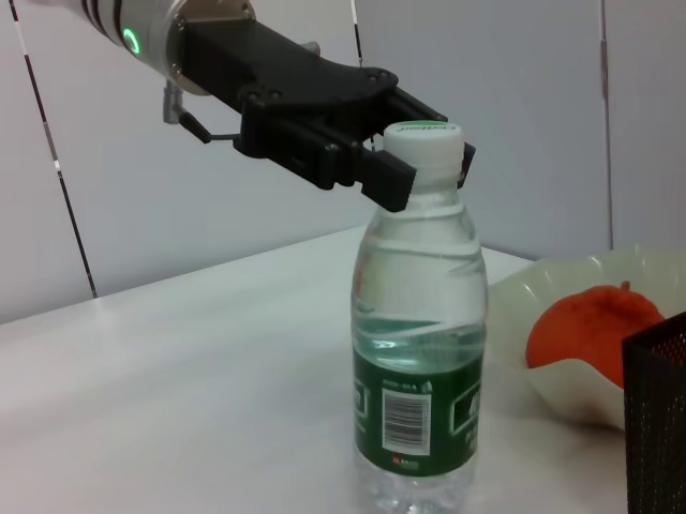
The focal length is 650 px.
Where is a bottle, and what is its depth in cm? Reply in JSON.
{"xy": [420, 286], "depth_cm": 28.5}
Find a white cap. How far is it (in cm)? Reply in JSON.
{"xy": [430, 145], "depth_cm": 27.2}
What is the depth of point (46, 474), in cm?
42.6
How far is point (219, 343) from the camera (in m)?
0.593
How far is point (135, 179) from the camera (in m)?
0.798
